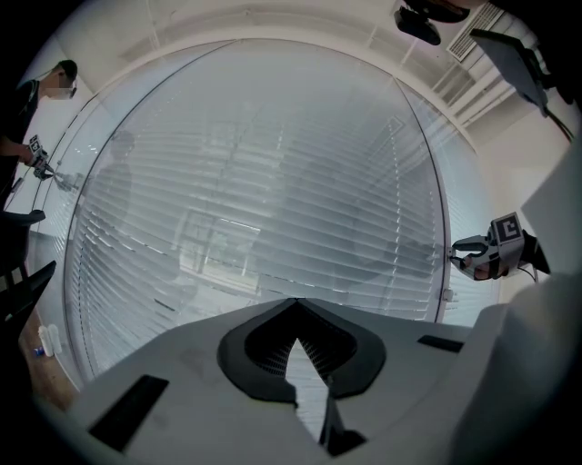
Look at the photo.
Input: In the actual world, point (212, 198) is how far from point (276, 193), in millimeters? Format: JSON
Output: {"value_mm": 112}
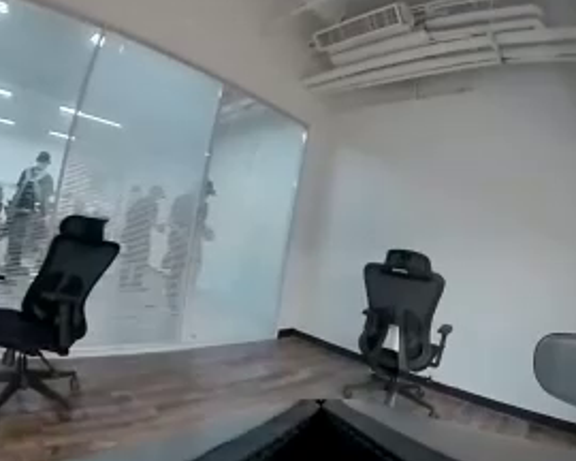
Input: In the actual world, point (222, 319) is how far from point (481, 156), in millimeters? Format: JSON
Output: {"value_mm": 2653}
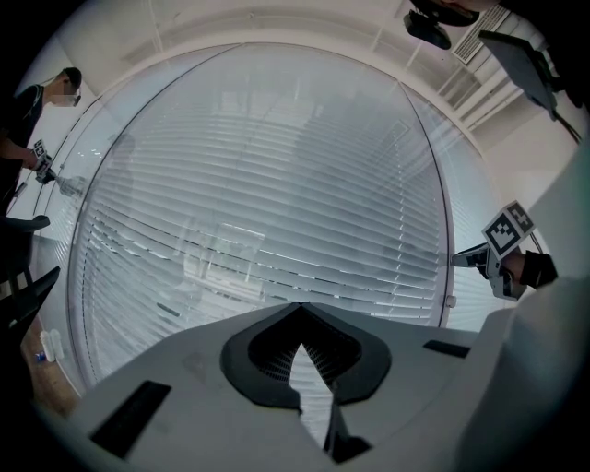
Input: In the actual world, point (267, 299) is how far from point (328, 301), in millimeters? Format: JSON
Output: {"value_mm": 101}
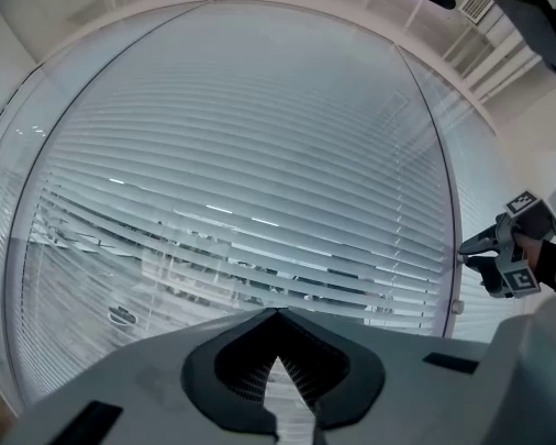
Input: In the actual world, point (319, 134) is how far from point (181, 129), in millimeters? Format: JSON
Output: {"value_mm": 250}
